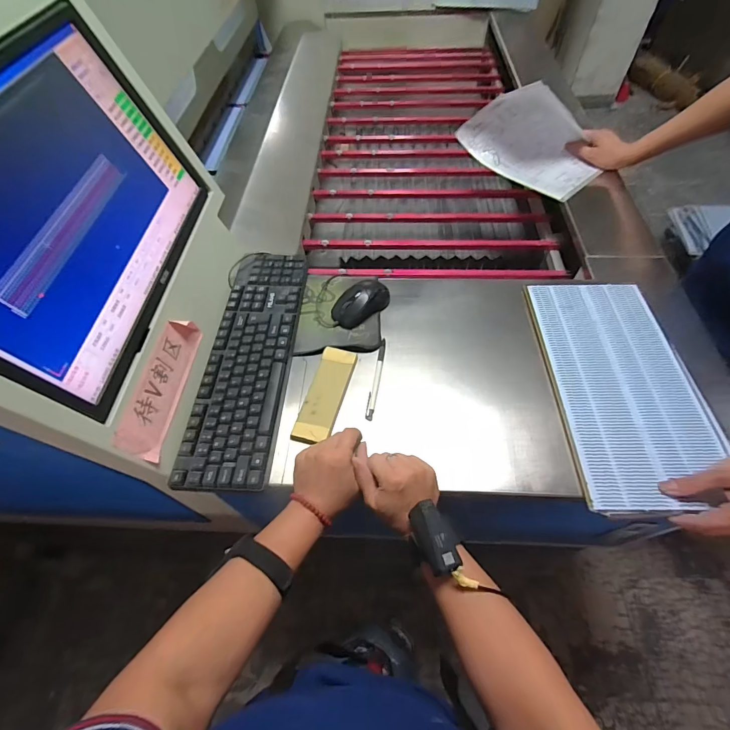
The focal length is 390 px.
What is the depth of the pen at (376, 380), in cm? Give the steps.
Opposite edges: (384, 339), (368, 421)
Physical size parallel to the image plane ≈ 12.5 cm
Apparent size = √((384 - 368)² + (421 - 339)²) = 84 px
Depth = focal length · physical size / apparent size = 390 · 12.5 / 84 = 58.0 cm
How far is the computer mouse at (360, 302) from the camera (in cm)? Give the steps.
Opposite edges: (332, 320), (386, 286)
Physical size parallel to the image plane ≈ 10.9 cm
Apparent size = √((386 - 332)² + (320 - 286)²) = 64 px
Depth = focal length · physical size / apparent size = 390 · 10.9 / 64 = 66.4 cm
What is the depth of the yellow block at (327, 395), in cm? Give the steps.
Opposite edges: (343, 350), (307, 444)
Physical size parallel to the image plane ≈ 14.7 cm
Apparent size = √((343 - 307)² + (444 - 350)²) = 101 px
Depth = focal length · physical size / apparent size = 390 · 14.7 / 101 = 56.8 cm
